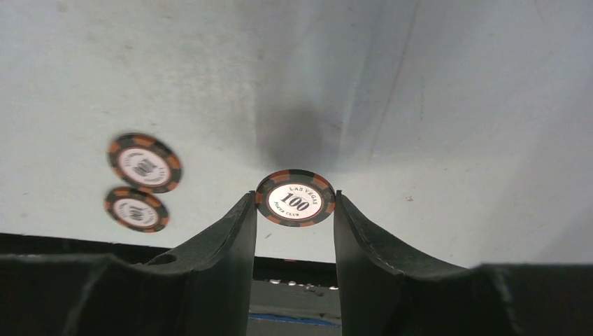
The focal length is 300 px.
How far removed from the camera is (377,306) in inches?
2.56

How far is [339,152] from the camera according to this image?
6.07 inches

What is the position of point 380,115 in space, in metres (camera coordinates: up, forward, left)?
(0.024, 0.138, -0.037)

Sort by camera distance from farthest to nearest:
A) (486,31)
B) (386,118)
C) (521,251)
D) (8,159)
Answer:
1. (521,251)
2. (8,159)
3. (386,118)
4. (486,31)

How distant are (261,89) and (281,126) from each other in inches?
0.81

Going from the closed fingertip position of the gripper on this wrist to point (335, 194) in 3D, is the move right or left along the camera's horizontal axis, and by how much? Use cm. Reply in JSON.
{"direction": "right", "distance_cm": 1.9}

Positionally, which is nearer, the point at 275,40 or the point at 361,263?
the point at 361,263

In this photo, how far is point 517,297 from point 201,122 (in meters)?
0.14

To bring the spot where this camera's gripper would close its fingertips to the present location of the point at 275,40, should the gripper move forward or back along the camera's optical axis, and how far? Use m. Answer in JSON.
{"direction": "back", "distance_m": 0.029}

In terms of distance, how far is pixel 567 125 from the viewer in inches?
5.34

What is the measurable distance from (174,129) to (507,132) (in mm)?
161

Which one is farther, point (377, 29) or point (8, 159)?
point (8, 159)

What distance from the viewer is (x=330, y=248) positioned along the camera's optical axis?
20.7 cm

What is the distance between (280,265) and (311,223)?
9.0 centimetres

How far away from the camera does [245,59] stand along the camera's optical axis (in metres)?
0.13

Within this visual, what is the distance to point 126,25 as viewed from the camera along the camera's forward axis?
0.12 metres

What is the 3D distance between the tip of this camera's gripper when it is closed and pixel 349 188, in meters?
0.04

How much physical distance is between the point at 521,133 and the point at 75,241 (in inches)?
11.76

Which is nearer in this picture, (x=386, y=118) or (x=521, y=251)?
(x=386, y=118)

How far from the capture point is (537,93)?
0.417 feet

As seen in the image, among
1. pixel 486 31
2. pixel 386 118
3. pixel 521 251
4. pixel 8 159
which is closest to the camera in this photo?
pixel 486 31

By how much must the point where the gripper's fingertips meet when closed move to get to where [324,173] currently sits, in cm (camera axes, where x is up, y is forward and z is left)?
(1.4, 1.4, -1.6)

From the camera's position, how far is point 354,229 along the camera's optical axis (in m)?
0.10

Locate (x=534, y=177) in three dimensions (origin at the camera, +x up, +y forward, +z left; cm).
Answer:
(-0.5, 15.6, -12.3)

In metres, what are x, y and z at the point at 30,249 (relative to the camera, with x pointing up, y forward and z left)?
(-0.065, 0.237, 0.213)

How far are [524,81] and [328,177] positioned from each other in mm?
97

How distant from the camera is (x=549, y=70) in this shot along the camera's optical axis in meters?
0.12
